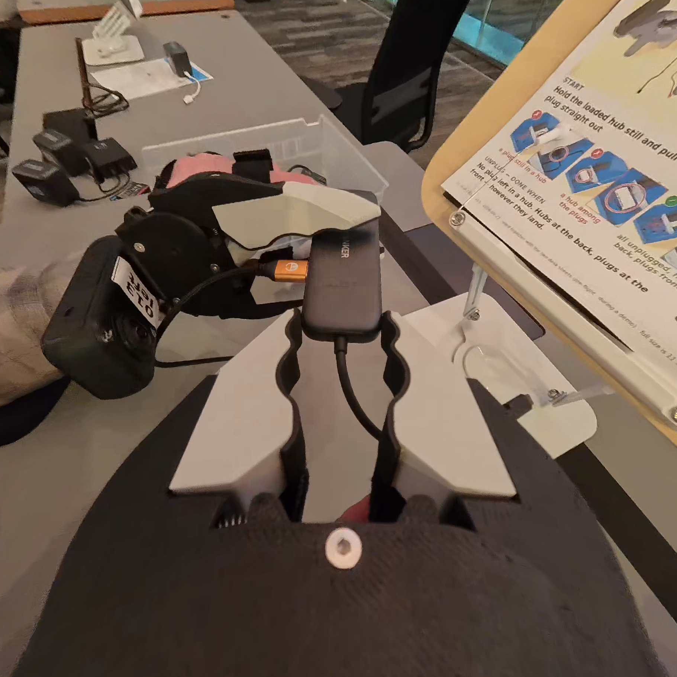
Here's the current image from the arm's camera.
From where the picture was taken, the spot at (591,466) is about 0.317 m away.
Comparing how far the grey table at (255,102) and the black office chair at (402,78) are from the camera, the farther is the black office chair.
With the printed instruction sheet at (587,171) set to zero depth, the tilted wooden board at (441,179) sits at 0.066 m.
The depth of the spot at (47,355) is 0.122 m.
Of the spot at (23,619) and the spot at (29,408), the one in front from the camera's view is the spot at (23,619).
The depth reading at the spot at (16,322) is 0.256 m.
